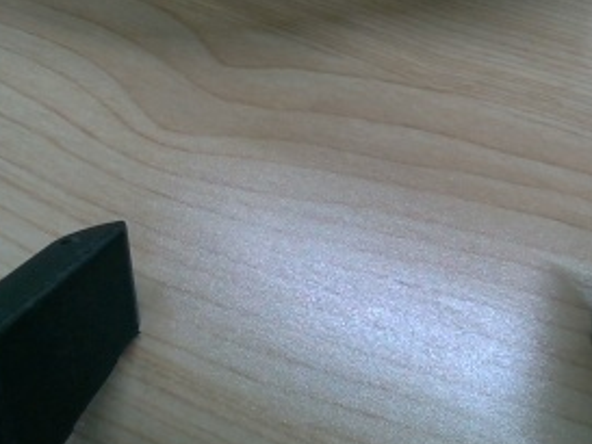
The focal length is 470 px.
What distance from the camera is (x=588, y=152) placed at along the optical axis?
0.379ft

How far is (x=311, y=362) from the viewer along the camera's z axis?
100 mm

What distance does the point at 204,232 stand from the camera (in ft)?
0.37

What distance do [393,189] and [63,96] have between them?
0.09 meters

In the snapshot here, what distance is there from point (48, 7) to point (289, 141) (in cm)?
8.9

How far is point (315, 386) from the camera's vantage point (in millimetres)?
98

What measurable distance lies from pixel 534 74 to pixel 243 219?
89 mm

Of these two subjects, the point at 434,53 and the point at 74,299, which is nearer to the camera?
the point at 74,299

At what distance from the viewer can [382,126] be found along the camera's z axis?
0.399 feet

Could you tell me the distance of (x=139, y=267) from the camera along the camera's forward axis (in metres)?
0.11

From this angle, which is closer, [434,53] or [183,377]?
[183,377]

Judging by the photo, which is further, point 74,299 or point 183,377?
point 183,377

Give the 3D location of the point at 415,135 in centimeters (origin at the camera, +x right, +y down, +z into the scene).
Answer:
(3.1, -2.3, 12.0)

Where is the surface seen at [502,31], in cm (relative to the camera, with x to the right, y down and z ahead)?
(6.0, -5.6, 13.3)

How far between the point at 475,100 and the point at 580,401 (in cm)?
7.7

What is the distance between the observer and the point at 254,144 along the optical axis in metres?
0.12

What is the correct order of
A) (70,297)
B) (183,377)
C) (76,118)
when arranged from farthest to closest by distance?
1. (76,118)
2. (183,377)
3. (70,297)

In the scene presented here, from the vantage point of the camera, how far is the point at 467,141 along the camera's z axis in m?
0.12

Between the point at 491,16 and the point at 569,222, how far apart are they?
0.07m

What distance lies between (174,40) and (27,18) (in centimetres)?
4.7

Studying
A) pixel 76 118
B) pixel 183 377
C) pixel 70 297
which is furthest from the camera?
pixel 76 118

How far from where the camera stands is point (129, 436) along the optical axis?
0.10 metres

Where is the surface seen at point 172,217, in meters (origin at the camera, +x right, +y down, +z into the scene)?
(-0.029, -0.001, 0.114)
